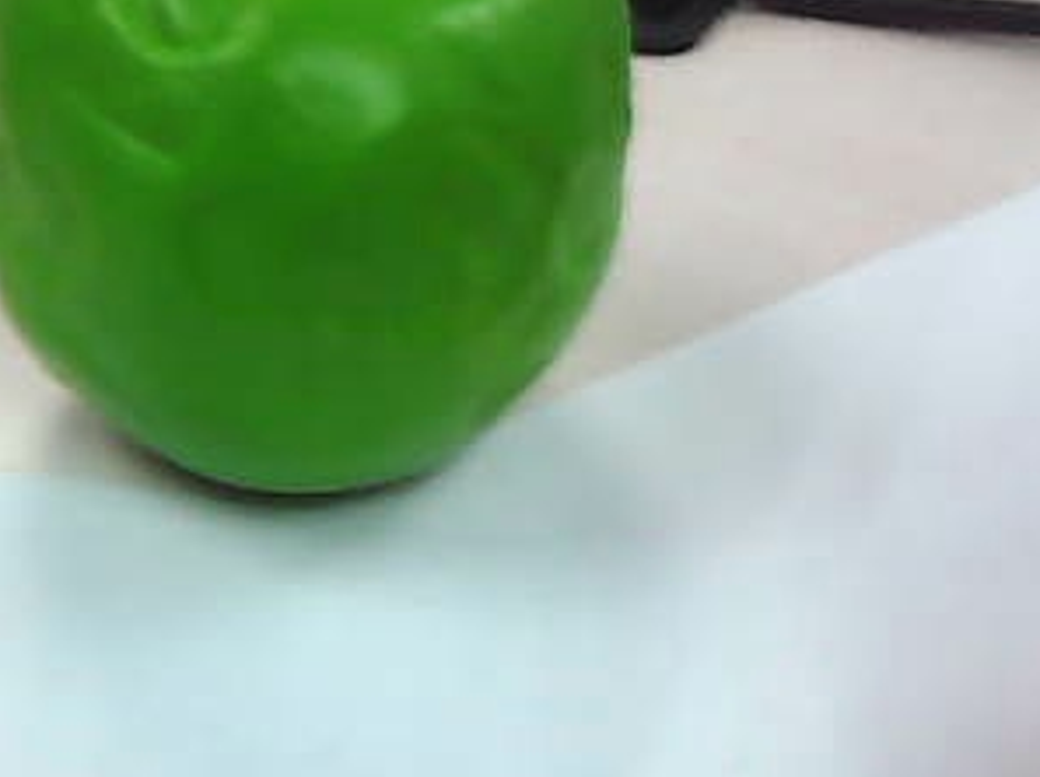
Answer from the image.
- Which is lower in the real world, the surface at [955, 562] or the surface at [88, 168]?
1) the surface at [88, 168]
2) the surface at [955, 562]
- 2) the surface at [955, 562]
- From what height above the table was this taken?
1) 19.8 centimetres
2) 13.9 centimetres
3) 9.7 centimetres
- 2) 13.9 centimetres
